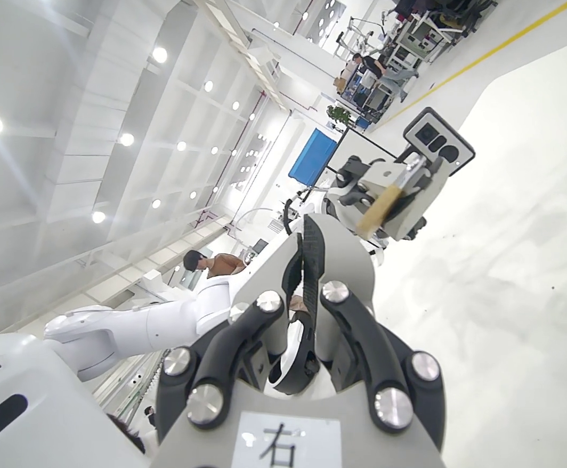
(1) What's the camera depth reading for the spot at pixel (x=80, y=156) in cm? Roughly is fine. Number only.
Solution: 309
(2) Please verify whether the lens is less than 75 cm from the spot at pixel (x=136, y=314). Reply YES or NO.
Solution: YES
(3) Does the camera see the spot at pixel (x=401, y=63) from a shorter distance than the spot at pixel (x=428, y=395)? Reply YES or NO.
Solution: NO
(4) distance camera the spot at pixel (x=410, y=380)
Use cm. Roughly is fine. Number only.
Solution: 6
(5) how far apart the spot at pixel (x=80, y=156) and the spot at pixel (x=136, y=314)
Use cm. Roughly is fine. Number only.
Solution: 364
